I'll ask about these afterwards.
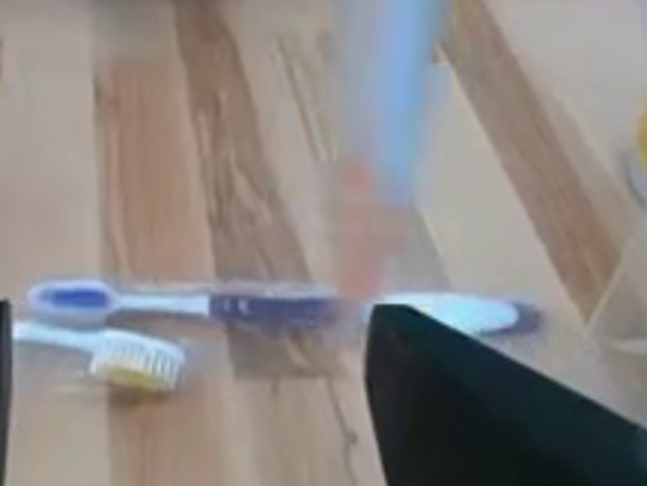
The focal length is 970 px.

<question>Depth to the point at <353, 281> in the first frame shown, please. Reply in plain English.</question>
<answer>The point at <353, 281> in the first frame shown appears at a camera distance of 38.3 cm.</answer>
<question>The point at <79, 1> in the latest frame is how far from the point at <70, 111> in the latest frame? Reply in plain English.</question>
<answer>The segment joining the point at <70, 111> in the latest frame and the point at <79, 1> in the latest frame has a length of 9.3 cm.</answer>
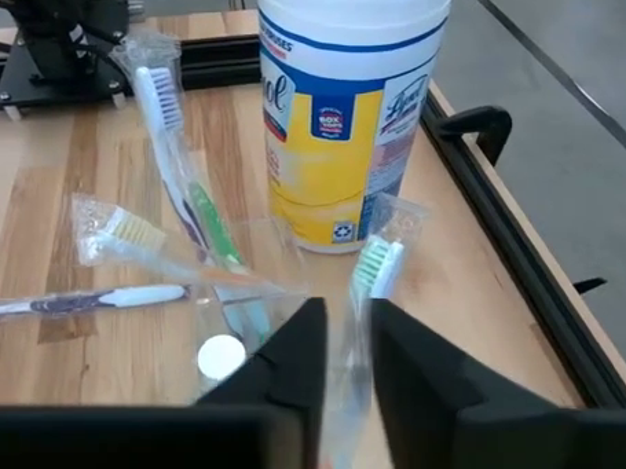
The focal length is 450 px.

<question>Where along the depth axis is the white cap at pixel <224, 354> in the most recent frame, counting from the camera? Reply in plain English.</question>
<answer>The depth at the white cap at pixel <224, 354> in the most recent frame is 21.0 cm.</answer>
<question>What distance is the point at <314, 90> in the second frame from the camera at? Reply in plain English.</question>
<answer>The picture puts the point at <314, 90> in the second frame at a depth of 24.9 cm.</answer>
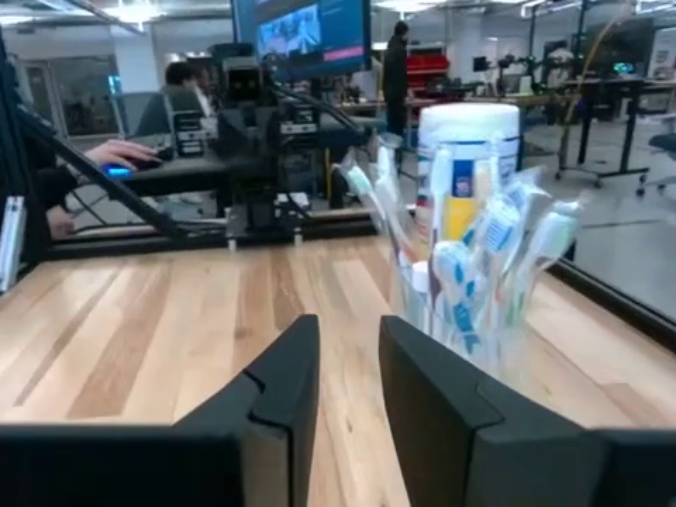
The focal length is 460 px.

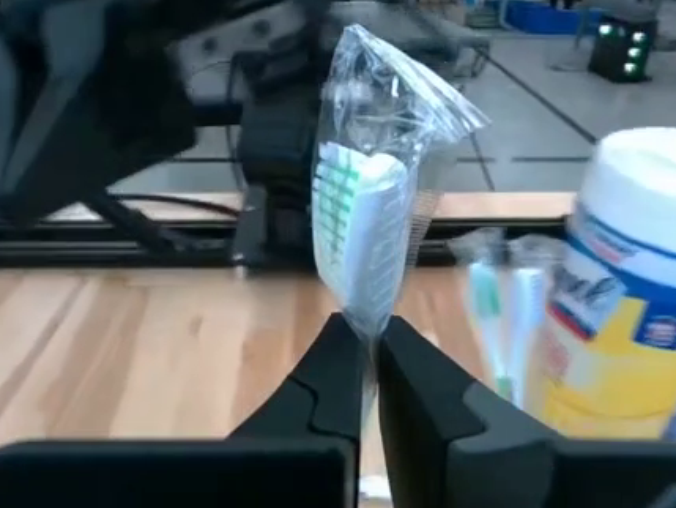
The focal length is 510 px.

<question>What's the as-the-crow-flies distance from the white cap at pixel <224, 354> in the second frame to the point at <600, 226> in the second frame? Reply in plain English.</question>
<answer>The estimated distance from the point at <600, 226> in the second frame to the white cap at pixel <224, 354> in the second frame is 170.7 cm.</answer>
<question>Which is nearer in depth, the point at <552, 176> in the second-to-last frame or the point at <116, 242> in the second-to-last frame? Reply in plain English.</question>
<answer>Between the point at <552, 176> in the second-to-last frame and the point at <116, 242> in the second-to-last frame, the one that comes first in depth is the point at <116, 242> in the second-to-last frame.</answer>
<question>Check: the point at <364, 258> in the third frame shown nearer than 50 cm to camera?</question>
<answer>nope</answer>
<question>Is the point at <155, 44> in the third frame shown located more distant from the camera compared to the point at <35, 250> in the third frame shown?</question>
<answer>yep</answer>
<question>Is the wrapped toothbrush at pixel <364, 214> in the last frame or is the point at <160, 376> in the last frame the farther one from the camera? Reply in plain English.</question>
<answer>In terms of distance to the camera, between the wrapped toothbrush at pixel <364, 214> in the last frame and the point at <160, 376> in the last frame the larger belongs to the point at <160, 376> in the last frame.</answer>
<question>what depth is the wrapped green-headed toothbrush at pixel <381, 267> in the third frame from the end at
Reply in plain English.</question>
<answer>The distance between the camera and the wrapped green-headed toothbrush at pixel <381, 267> in the third frame from the end comes out to 17.5 cm.</answer>
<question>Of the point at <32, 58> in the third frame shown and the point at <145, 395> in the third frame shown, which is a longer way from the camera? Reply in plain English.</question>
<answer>Of the point at <32, 58> in the third frame shown and the point at <145, 395> in the third frame shown, the more distant from the viewpoint is the point at <32, 58> in the third frame shown.</answer>
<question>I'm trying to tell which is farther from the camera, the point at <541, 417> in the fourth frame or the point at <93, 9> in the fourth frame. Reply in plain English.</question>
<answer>Of the pair the point at <541, 417> in the fourth frame and the point at <93, 9> in the fourth frame, the one farther out is the point at <541, 417> in the fourth frame.</answer>
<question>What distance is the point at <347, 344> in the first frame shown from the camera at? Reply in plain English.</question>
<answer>The range from the camera to the point at <347, 344> in the first frame shown is 36.2 cm.</answer>
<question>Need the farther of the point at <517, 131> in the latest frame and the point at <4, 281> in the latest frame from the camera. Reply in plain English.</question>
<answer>Looking at the point at <517, 131> in the latest frame and the point at <4, 281> in the latest frame, the one further back is the point at <517, 131> in the latest frame.</answer>
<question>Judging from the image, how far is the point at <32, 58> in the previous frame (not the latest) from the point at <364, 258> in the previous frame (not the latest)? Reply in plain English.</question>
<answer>The vector from the point at <32, 58> in the previous frame (not the latest) to the point at <364, 258> in the previous frame (not the latest) has a length of 429.6 cm.</answer>
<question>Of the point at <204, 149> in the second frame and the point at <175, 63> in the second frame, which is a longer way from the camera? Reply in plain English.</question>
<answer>Comparing how far the point at <204, 149> in the second frame and the point at <175, 63> in the second frame are from the camera, the farther is the point at <204, 149> in the second frame.</answer>
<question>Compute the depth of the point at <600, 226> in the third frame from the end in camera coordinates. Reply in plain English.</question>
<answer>The point at <600, 226> in the third frame from the end appears at a camera distance of 156.1 cm.</answer>
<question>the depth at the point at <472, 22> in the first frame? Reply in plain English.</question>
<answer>The distance between the camera and the point at <472, 22> in the first frame comes out to 52.7 cm.</answer>
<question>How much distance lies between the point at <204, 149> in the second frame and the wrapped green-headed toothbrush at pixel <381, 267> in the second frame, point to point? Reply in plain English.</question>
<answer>The wrapped green-headed toothbrush at pixel <381, 267> in the second frame lies at a distance from the point at <204, 149> in the second frame of about 31.6 cm.</answer>
